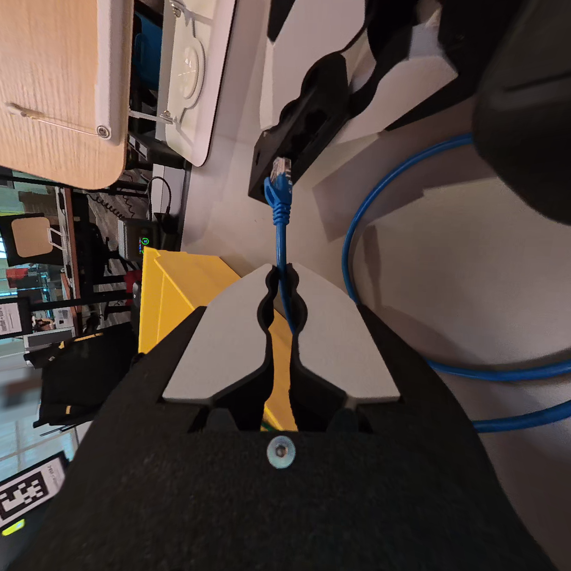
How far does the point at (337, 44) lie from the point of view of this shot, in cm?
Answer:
9.8 centimetres
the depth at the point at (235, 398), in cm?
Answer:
6.6 centimetres
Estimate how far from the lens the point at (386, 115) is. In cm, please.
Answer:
12.8 centimetres
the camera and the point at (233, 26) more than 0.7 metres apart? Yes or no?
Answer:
No
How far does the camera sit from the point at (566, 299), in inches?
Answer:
5.2 inches
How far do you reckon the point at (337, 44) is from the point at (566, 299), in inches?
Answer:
6.9 inches
